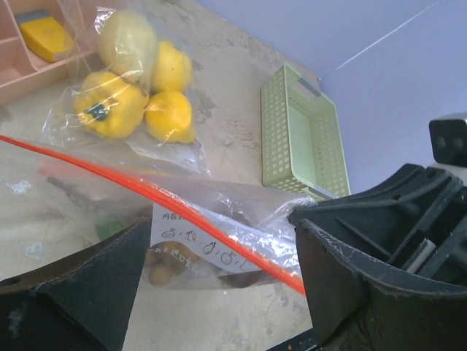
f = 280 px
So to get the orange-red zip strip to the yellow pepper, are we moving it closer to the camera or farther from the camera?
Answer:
farther
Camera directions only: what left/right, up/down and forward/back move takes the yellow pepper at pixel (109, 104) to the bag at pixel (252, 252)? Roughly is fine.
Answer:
16 centimeters to the right; 13 centimeters down; 15 centimeters back
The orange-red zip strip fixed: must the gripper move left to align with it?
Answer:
no
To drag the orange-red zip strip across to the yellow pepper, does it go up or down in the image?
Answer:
up
